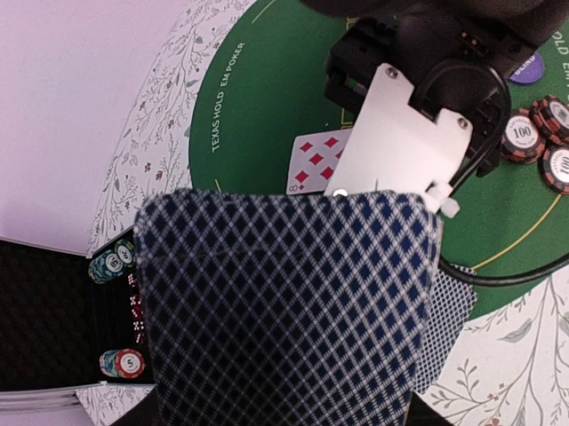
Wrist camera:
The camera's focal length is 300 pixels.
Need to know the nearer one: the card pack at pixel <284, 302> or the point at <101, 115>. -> the card pack at pixel <284, 302>
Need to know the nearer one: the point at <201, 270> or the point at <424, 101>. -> the point at <201, 270>
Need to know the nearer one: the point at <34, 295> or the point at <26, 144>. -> the point at <34, 295>
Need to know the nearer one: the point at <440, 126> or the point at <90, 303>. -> the point at <440, 126>
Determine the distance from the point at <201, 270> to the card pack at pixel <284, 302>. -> 17 mm
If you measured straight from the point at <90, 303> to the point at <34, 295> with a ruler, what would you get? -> 91 mm
